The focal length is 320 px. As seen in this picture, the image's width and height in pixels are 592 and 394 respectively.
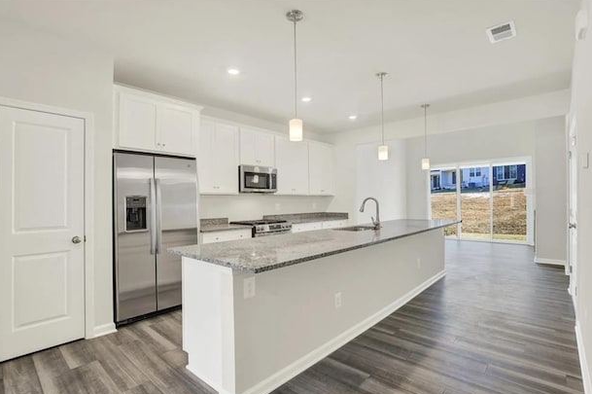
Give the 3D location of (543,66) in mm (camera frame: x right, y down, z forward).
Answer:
(2754, -1448, 3586)

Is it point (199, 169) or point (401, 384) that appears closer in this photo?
point (401, 384)

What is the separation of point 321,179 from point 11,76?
489 centimetres

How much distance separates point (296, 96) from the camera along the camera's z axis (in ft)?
13.4

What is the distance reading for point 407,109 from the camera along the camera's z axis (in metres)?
5.18

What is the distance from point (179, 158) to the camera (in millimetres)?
3752

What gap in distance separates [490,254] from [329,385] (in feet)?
20.4

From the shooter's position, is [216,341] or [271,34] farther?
[271,34]

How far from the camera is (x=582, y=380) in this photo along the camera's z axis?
7.02 feet

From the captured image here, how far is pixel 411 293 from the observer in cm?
393

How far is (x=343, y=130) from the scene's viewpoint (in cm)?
671

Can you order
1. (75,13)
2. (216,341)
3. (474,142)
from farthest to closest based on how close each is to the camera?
(474,142)
(75,13)
(216,341)

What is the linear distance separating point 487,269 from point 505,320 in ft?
8.16

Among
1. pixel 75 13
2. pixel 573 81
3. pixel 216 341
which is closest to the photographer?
pixel 216 341

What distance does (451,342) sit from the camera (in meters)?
2.72

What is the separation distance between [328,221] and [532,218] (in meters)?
5.88

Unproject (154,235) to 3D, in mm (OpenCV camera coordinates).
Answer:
(-1557, 426, 3428)

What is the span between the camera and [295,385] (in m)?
2.11

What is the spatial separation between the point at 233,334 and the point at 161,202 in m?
2.11

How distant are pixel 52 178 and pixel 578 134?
442 centimetres

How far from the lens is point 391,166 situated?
29.9ft

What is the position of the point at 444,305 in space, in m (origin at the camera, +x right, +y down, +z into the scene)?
(1.70, 1.25, 3.64)

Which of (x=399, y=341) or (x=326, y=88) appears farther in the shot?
(x=326, y=88)
